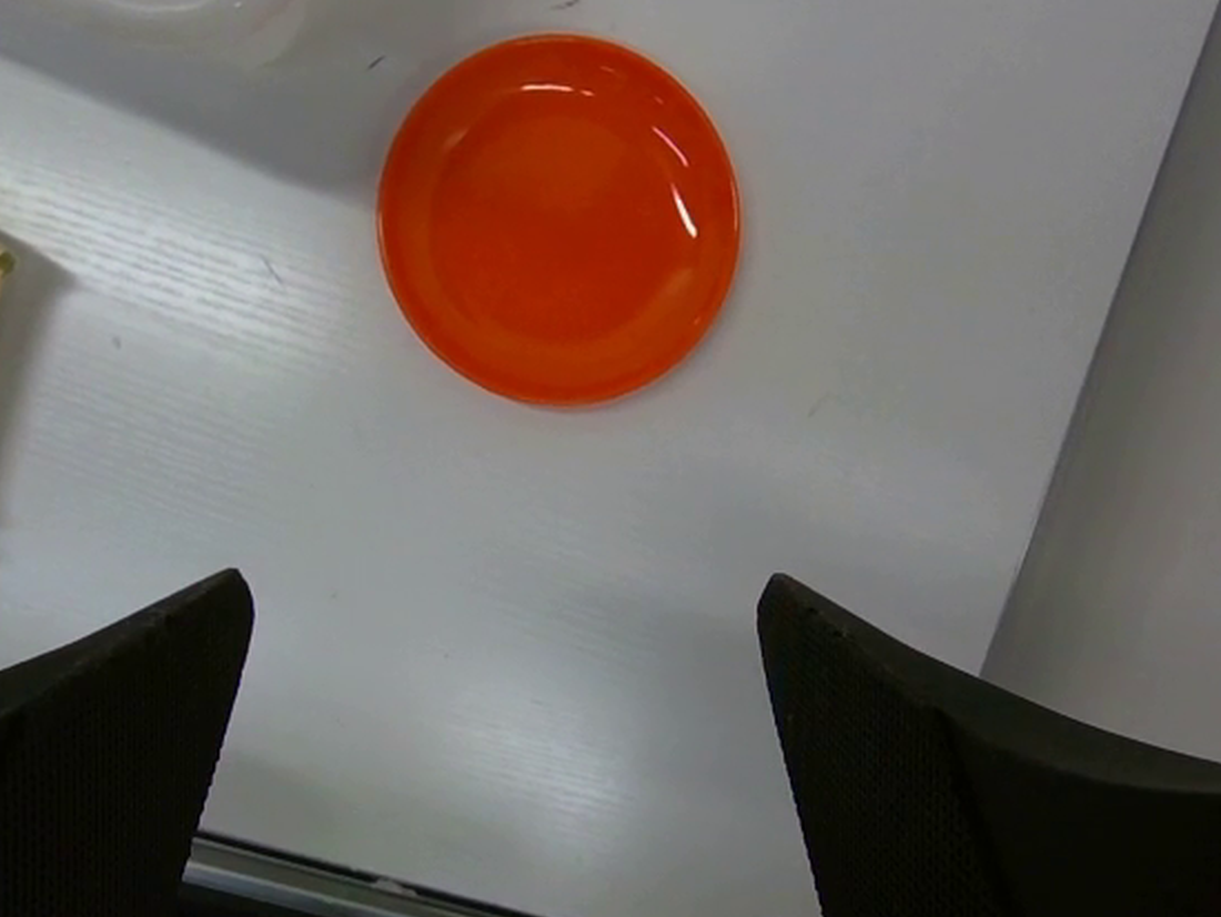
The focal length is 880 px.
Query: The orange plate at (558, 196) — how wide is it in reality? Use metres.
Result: 0.150 m
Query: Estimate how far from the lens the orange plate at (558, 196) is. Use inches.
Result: 14.5 in
